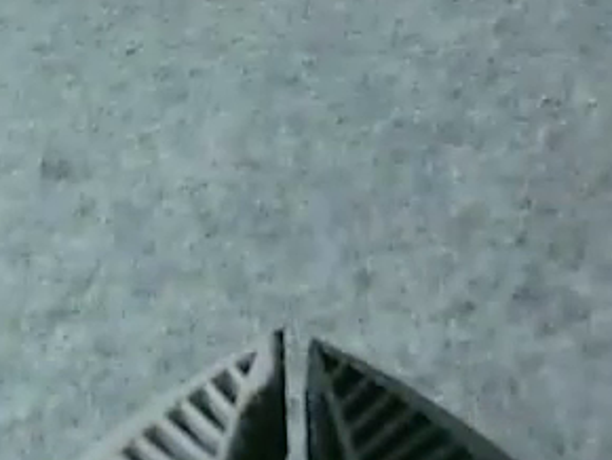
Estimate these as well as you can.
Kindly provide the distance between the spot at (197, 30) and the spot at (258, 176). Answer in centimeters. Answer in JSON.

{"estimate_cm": 8.6}

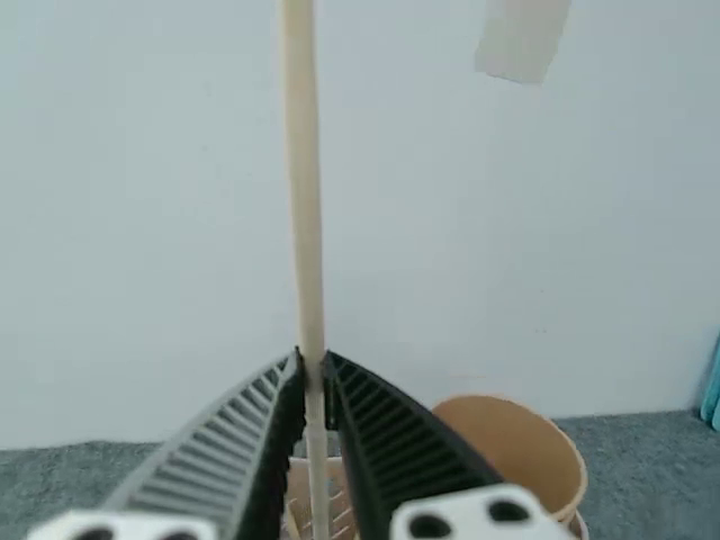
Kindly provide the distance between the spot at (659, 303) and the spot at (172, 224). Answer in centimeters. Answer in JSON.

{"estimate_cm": 45.2}

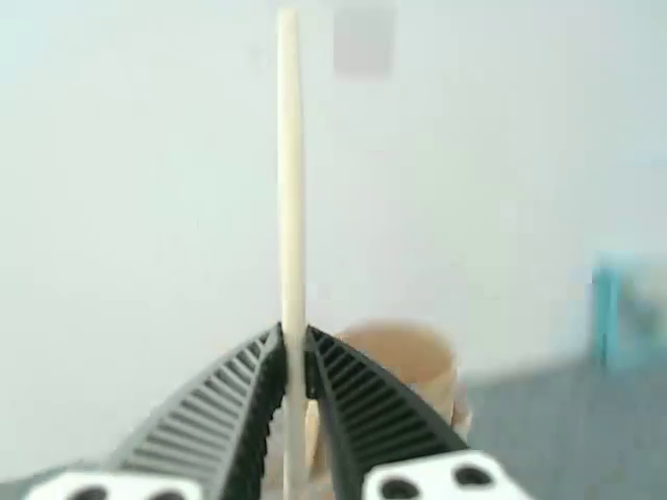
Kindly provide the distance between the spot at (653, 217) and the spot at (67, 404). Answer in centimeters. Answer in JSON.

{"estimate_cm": 69.2}

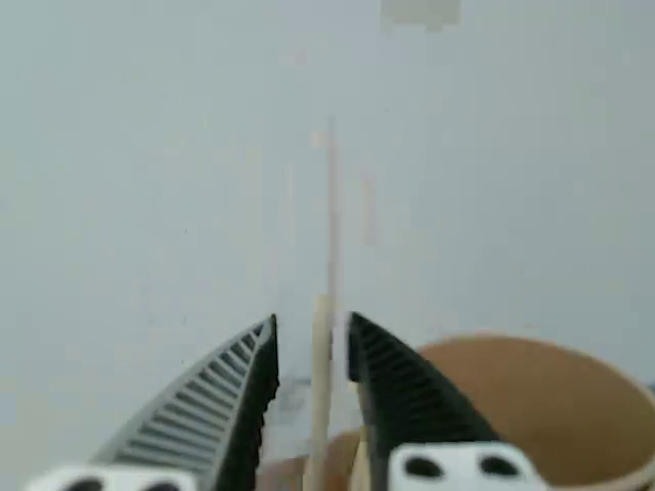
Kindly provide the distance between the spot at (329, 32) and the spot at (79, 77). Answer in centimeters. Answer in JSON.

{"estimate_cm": 15.5}

